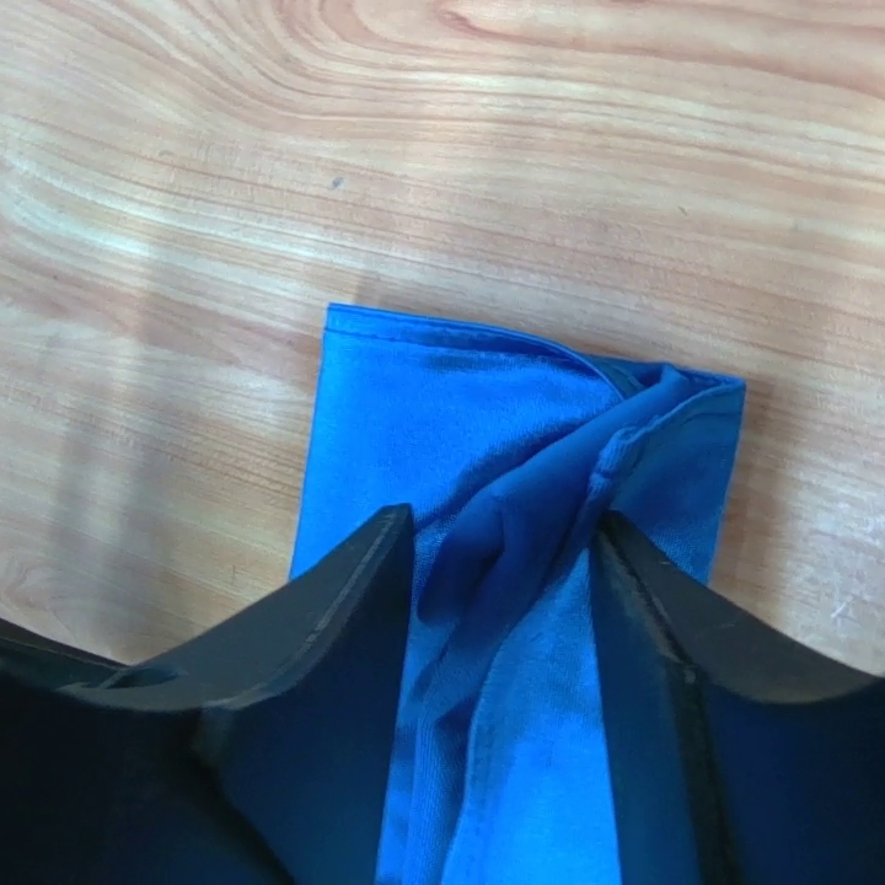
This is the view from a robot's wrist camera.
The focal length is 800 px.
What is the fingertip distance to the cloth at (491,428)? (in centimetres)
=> 2.9
